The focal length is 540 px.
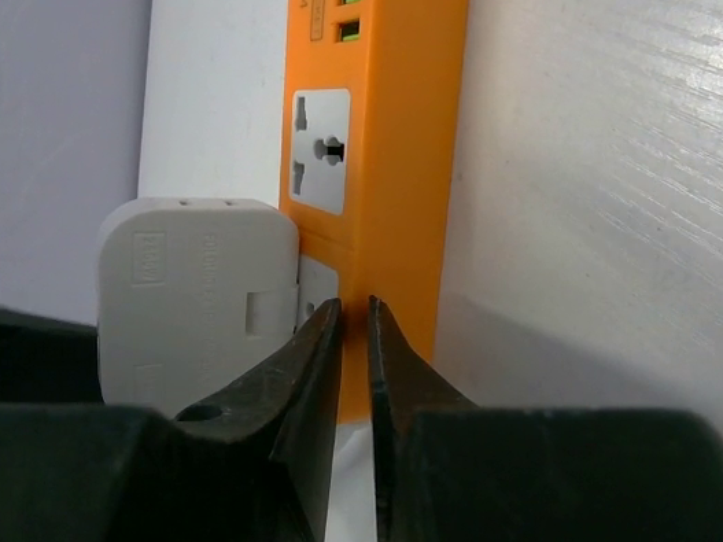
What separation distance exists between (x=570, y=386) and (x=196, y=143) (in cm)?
27.9

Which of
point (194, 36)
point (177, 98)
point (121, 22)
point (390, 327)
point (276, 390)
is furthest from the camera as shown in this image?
point (121, 22)

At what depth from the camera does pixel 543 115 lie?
0.121m

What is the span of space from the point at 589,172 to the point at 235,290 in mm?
96

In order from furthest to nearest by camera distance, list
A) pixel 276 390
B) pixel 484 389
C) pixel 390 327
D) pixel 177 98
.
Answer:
pixel 177 98, pixel 484 389, pixel 390 327, pixel 276 390

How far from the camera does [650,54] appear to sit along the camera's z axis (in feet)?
0.325

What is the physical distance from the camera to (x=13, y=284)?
0.516m

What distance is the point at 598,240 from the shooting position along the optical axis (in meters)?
0.113

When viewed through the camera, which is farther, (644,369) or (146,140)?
(146,140)

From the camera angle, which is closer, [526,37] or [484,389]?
[526,37]

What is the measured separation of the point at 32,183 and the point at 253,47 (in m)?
0.322

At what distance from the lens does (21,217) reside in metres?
0.482

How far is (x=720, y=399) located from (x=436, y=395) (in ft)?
0.179

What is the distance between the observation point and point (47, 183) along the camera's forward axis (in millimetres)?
476

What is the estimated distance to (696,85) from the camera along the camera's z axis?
0.093 meters

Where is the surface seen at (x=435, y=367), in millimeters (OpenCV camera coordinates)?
(13, 17, 96)

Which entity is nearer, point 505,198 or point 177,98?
point 505,198

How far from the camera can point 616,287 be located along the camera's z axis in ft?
0.362

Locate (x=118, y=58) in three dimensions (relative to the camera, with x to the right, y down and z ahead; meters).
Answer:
(-0.202, -0.176, 0.442)

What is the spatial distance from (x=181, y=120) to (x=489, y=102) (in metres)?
0.274

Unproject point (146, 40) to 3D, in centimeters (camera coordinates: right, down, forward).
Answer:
(-18.0, -19.2, 44.3)

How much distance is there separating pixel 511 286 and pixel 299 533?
7.4cm

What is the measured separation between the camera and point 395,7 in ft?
0.421
